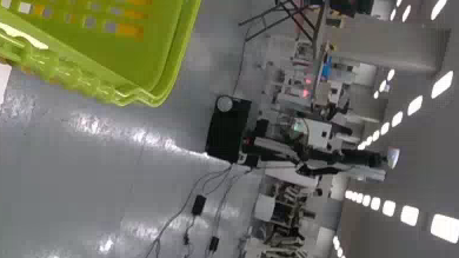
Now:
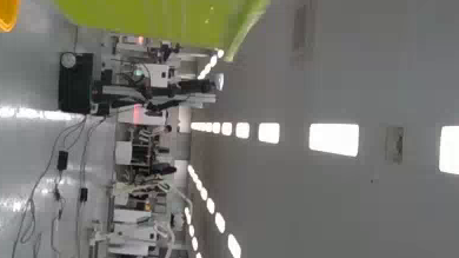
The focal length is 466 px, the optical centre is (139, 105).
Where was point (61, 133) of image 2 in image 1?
[203, 177]
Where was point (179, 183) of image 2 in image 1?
[320, 253]
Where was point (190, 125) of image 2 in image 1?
[343, 192]
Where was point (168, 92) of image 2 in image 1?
[328, 158]
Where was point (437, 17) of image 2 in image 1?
out of view
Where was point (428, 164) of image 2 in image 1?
out of view
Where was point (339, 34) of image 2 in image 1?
out of view
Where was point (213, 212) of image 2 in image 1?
out of view
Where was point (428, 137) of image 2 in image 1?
out of view
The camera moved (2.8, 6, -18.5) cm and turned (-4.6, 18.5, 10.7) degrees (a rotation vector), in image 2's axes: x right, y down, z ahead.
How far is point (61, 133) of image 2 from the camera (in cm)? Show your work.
Match in image 1: (203, 177)
Lens distortion: small
Corrected for the turn = (203, 177) rotated by (4.6, -18.5, -10.7) degrees = (61, 140)
Disparity in y = 140 - 133 = 7 px, too small to triangulate
Estimated depth ≈ 478.1 cm
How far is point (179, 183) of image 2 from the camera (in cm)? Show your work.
Match in image 1: (320, 253)
Lens distortion: small
Corrected for the turn = (320, 253) rotated by (4.6, -18.5, -10.7) degrees = (178, 184)
Disparity in x = 178 - 179 = -1 px, too small to triangulate
Estimated depth ≈ 971.4 cm
